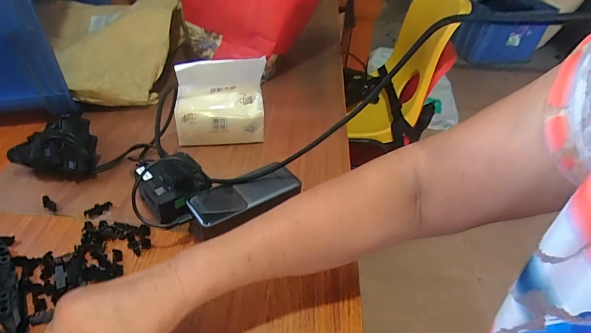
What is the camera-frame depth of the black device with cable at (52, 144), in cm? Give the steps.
Edges: (7, 151), (96, 151)
Actual span across the view ~ 12.5 cm
Apparent span = 96 - 7 = 89 px
Focal length ~ 350 px
Distance = focal length * actual span / apparent span = 350 * 12.5 / 89 = 49.2 cm
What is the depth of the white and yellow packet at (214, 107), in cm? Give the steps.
Edges: (174, 108), (264, 108)
Actual span across the view ~ 13.4 cm
Apparent span = 264 - 174 = 90 px
Distance = focal length * actual span / apparent span = 350 * 13.4 / 90 = 52.1 cm
